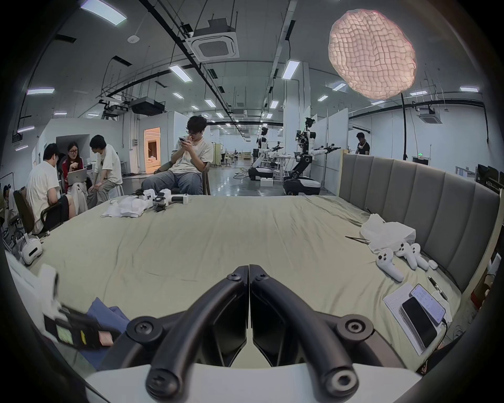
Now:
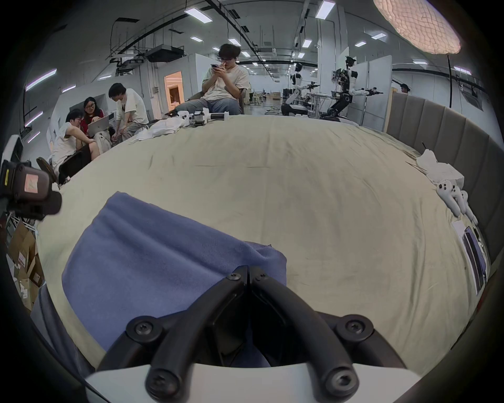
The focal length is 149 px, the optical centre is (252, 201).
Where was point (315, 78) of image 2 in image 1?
[281, 138]
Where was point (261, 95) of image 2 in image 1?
[232, 156]
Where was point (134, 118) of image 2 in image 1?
[109, 176]
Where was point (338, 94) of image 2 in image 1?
[298, 156]
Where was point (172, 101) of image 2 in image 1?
[150, 156]
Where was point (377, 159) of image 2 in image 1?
[307, 248]
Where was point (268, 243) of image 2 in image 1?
hidden
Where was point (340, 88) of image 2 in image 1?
[301, 149]
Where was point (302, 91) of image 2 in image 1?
[268, 153]
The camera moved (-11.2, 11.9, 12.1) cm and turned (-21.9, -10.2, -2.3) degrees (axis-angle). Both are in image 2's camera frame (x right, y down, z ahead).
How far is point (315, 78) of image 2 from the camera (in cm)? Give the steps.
Match in image 1: (281, 138)
Lens distortion: too large to triangulate
Depth ≈ 390.8 cm
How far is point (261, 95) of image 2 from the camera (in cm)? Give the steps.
Match in image 1: (232, 156)
Lens distortion: too large to triangulate
Depth ≈ 546.1 cm
